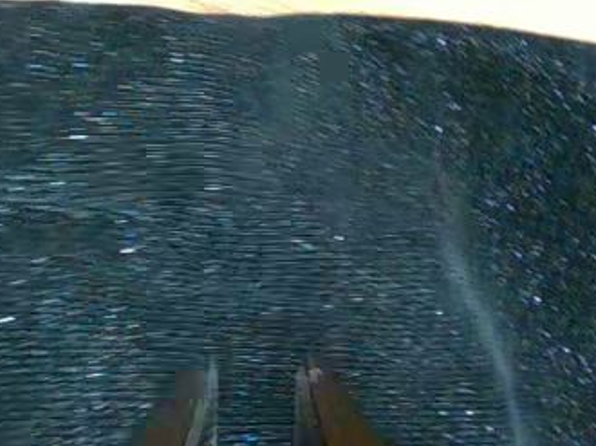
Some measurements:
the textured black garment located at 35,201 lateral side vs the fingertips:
left
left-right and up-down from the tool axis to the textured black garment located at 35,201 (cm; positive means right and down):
[-8.6, 3.3]
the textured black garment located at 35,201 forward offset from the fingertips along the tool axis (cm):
12.4
